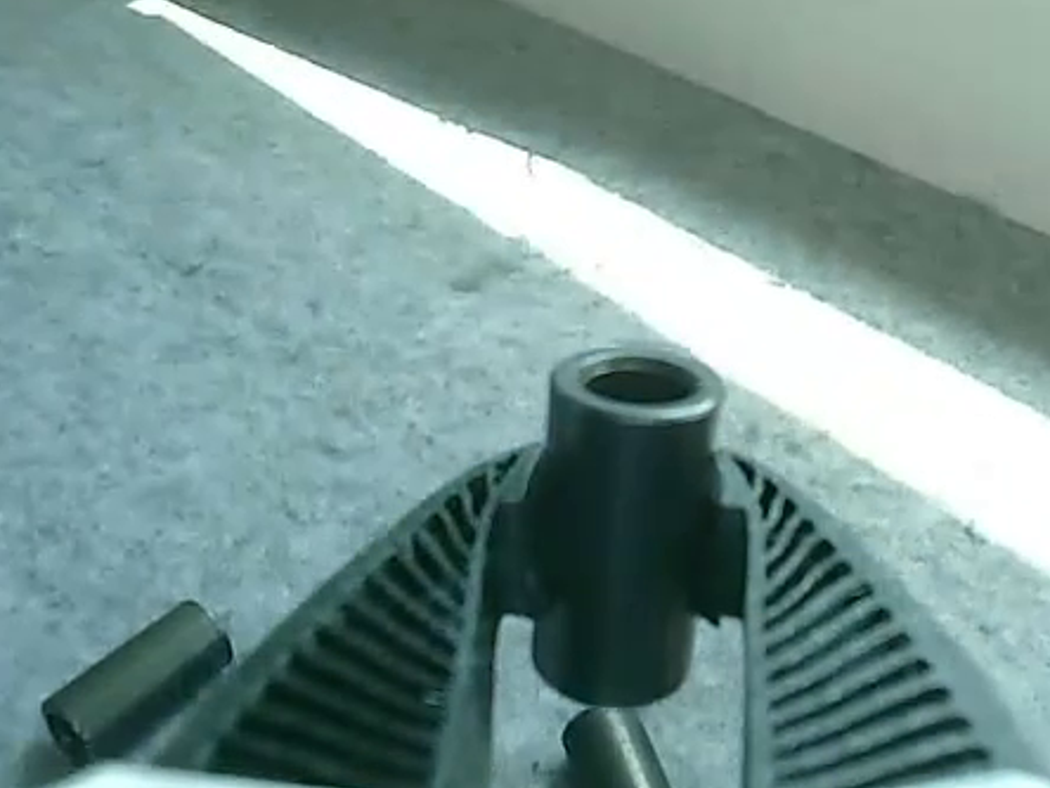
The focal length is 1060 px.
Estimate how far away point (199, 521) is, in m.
0.28
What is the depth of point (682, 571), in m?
0.12
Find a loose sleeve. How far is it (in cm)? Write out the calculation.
Pixel: (135, 680)
Opposite edges: (113, 652), (163, 721)
Size in pixels = sqrt((163 - 113)**2 + (721 - 652)**2) = 85 px
Actual size ~ 1.8 cm
Depth = focal length * actual size / size in pixels = 1060 * 1.8 / 85 = 22.4 cm
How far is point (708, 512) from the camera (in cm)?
11.5
